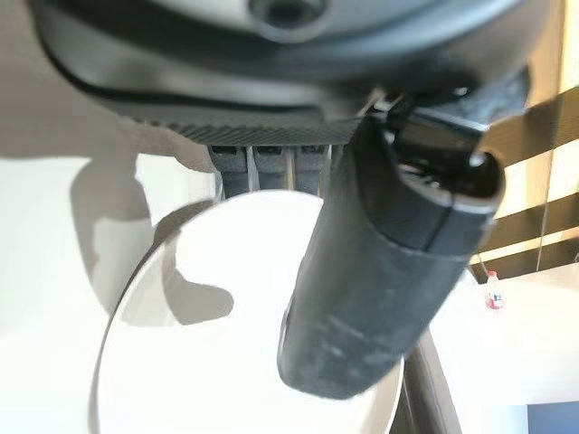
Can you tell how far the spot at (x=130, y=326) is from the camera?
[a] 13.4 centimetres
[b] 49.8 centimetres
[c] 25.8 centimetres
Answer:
a
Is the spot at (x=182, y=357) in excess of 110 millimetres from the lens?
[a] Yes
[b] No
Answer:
a
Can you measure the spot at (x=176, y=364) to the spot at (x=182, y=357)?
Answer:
0.4 centimetres
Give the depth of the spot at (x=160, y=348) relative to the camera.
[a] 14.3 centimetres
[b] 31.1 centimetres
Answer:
a
